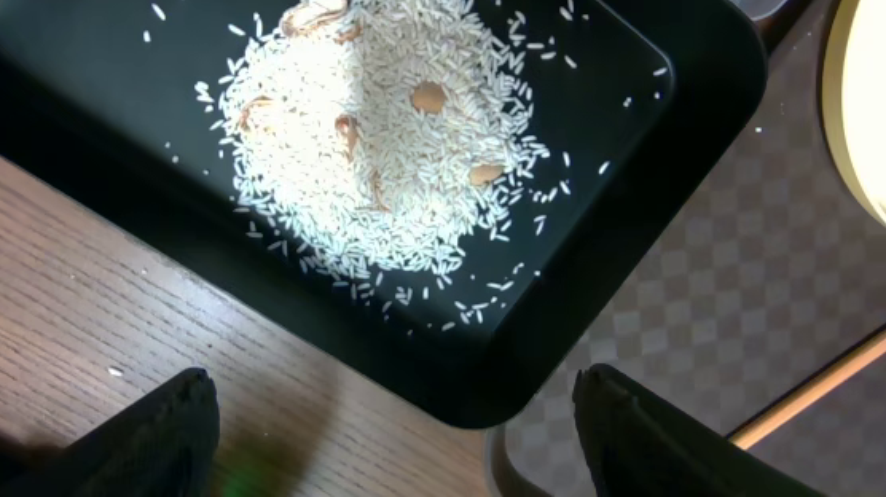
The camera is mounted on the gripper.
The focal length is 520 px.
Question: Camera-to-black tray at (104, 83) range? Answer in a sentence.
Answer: Relative to the camera, the black tray sits at a depth of 8.1 in.

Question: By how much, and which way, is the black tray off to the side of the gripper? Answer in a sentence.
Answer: The horizontal offset in the image from the tool tip to the black tray is 4.5 in to the left.

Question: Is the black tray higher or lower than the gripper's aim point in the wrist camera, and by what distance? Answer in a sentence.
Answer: On the wrist cam picture, the black tray is away from where the fingers aim, vertically, by 1.1 in up.

